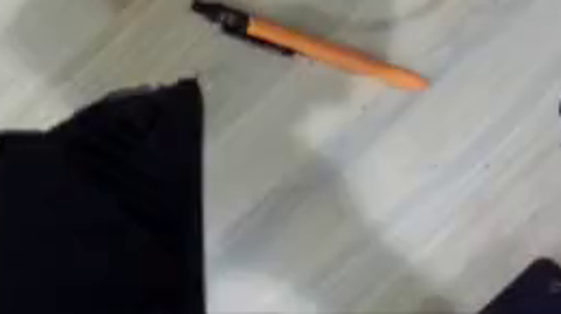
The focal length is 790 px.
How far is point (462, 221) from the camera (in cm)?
47.8
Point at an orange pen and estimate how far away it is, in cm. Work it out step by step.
Location: (248, 27)
Edges: (194, 9), (425, 88)
Span in the image = sqrt((425 - 194)**2 + (88 - 9)**2) = 244 px
True span ~ 14.2 cm
Depth = focal length * true span / span in the image = 790 * 14.2 / 244 = 46.0 cm
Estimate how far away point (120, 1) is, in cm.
43.6
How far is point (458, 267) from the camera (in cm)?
48.2
